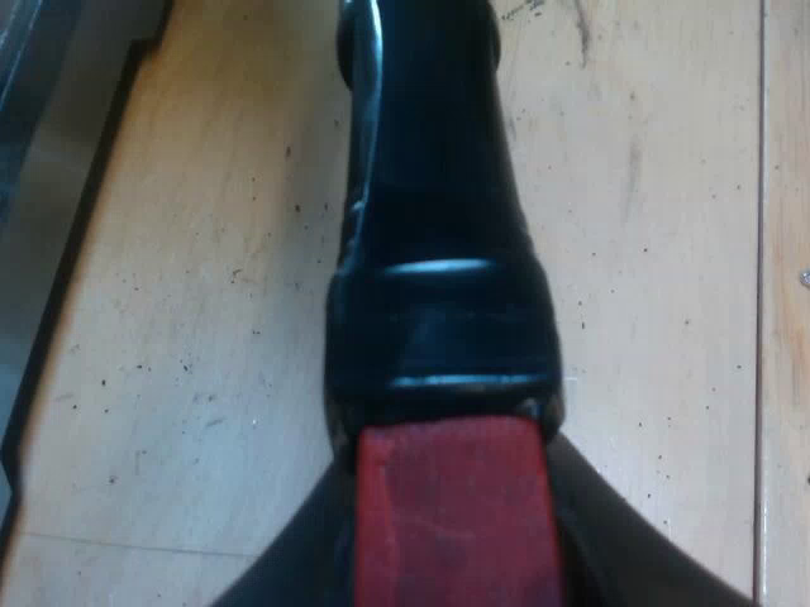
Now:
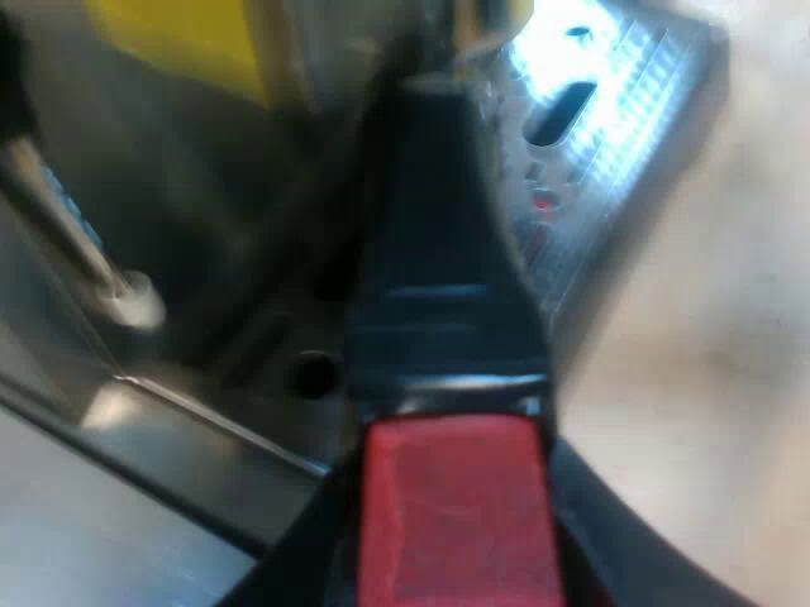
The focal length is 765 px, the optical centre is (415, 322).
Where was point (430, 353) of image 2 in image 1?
moved
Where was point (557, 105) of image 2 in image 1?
out of view
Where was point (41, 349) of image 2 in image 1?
out of view
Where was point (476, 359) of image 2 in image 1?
moved
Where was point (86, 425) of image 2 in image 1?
out of view
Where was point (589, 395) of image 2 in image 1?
[90, 369]
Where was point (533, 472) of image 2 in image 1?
on the gripper
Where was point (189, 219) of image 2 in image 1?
out of view
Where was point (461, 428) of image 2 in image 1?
moved
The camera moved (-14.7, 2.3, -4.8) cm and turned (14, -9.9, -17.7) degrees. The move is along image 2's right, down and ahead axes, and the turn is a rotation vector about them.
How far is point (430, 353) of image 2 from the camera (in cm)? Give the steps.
Match in image 1: it moved, so can't triangulate
Depth: about 9.4 cm
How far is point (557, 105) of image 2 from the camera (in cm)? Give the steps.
Match in image 1: out of view, so can't triangulate
Depth: about 33.9 cm
